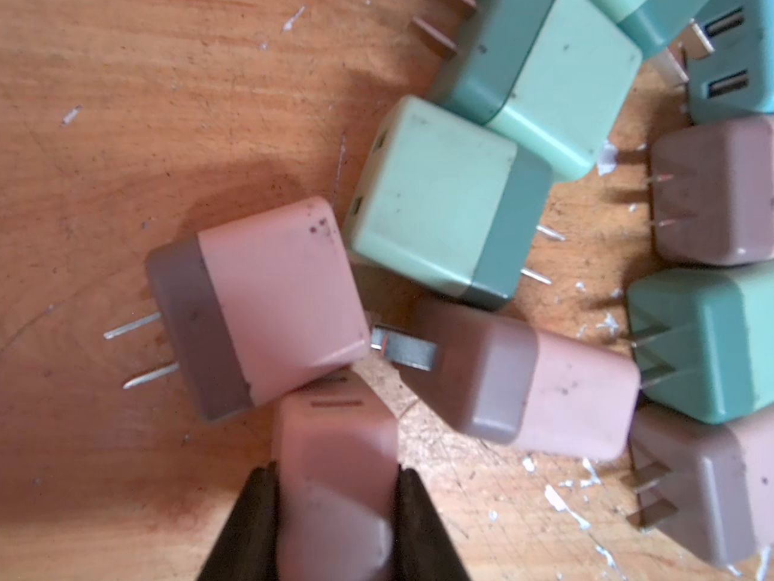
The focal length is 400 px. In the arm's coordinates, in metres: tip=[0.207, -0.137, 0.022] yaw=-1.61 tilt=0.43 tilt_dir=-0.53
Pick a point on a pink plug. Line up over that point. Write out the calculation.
Pink plug: at (333, 446)
Spot straight below the gripper: (330, 487)
Gap right in the image ≈ -0.004 m
Gap up in the image ≈ 0.019 m
Image right, in the arm's axes = (cos(yaw), sin(yaw)) = (cos(-1.61), sin(-1.61)) = (-0.039, -0.999)
Image up, in the arm's axes = (-sin(yaw), cos(yaw)) = (0.999, -0.039)
Move = gap right × image right + gap up × image up = -0.004 × (-0.039, -0.999) + 0.019 × (0.999, -0.039) = (0.019, 0.003) m
New position = tip + move = (0.207, -0.137) + (0.019, 0.003) = (0.226, -0.134) m
Length of the move = √(0.019² + 0.003²) = 0.019 m
Lined up before the move (within 0.02 m)? 0.019 < 0.02, so yes
